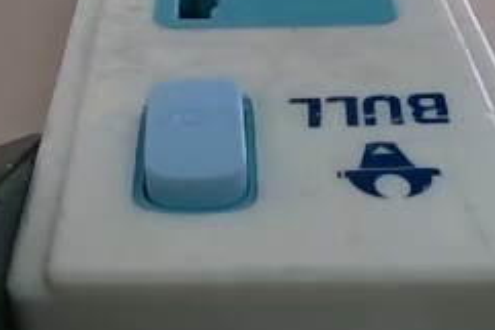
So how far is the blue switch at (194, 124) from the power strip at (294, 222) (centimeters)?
Straight line: 1.6 centimeters.
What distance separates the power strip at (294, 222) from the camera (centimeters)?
Roughly 8.0 centimeters from the viewpoint.
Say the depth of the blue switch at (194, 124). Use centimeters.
8.8 centimeters or so.
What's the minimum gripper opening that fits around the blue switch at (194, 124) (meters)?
I'd put it at 0.011 meters.
